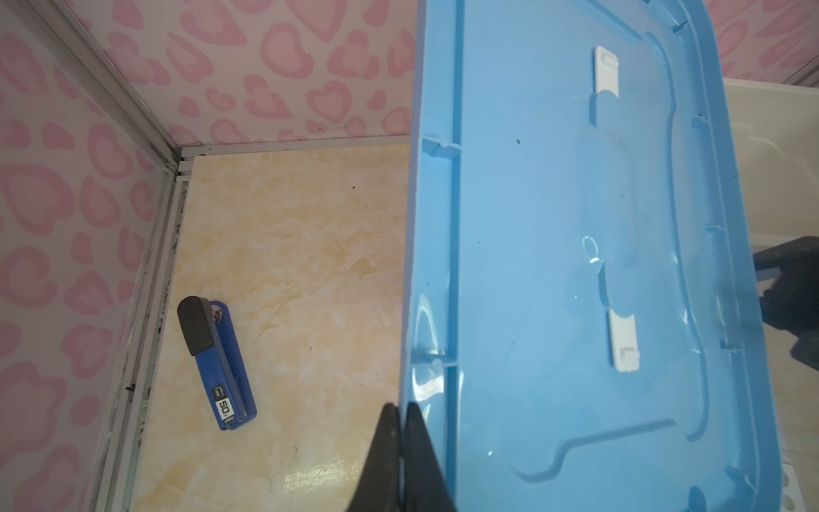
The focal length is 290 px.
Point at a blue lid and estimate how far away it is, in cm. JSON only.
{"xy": [587, 379], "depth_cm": 12.9}
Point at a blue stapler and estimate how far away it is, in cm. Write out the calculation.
Pixel: (206, 322)
Endpoints: (198, 366), (240, 354)
Size in pixels = √((240 - 198)² + (366 - 354)²) = 44 px
True size ≈ 4.9 cm
Distance = focal length × true size / size in pixels = 290 × 4.9 / 44 = 32.3 cm
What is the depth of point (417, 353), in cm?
10.0
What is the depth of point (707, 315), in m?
0.162
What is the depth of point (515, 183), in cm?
12.8
